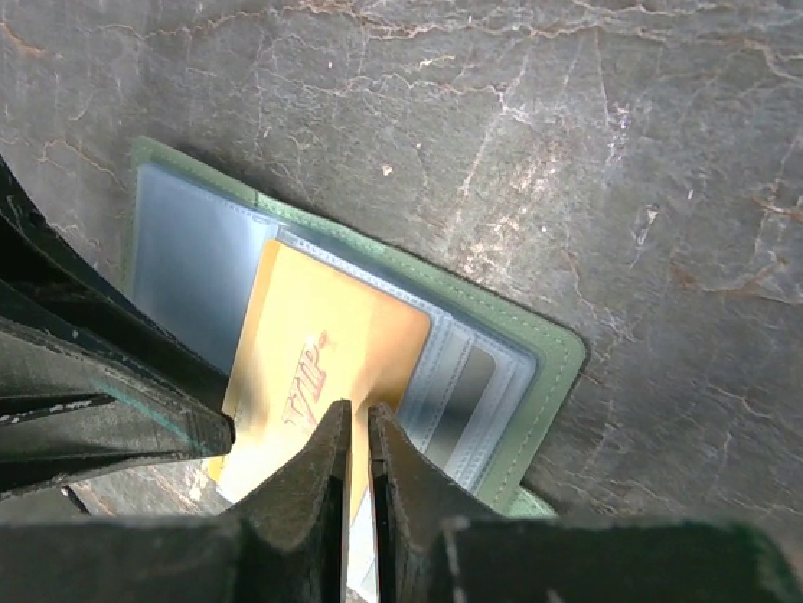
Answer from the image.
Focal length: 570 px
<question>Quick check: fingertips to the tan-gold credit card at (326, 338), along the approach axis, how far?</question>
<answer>Approx. 22 millimetres.</answer>
